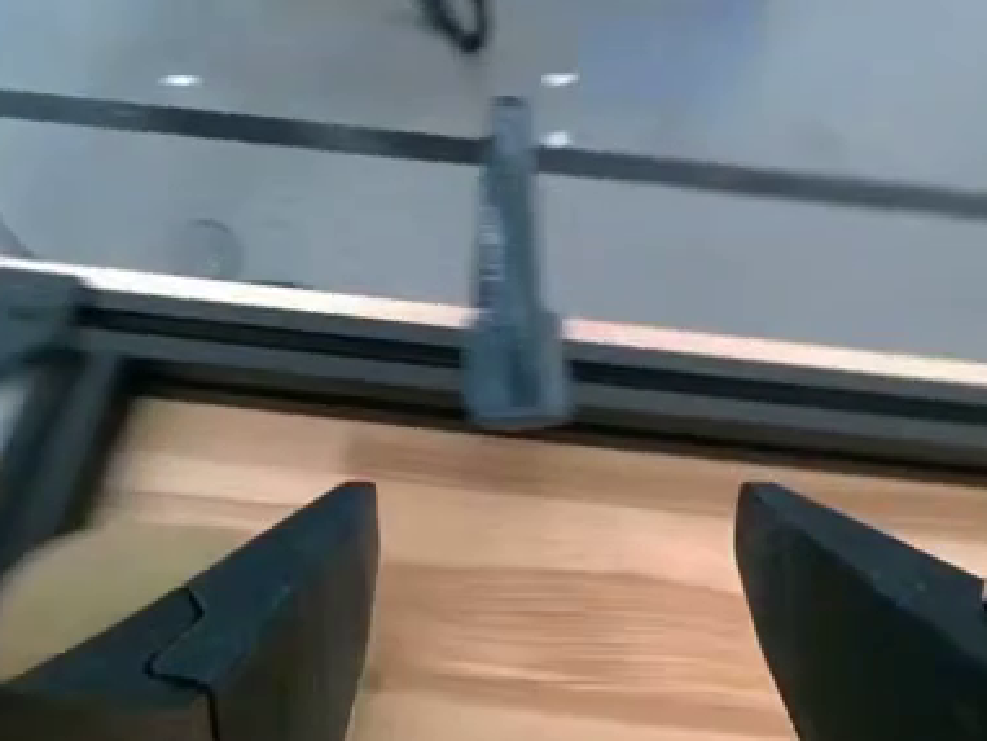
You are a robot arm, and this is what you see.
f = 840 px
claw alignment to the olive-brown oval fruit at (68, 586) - Left: 8.6cm; down: 3.1cm
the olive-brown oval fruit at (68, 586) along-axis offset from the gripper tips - 3.2cm
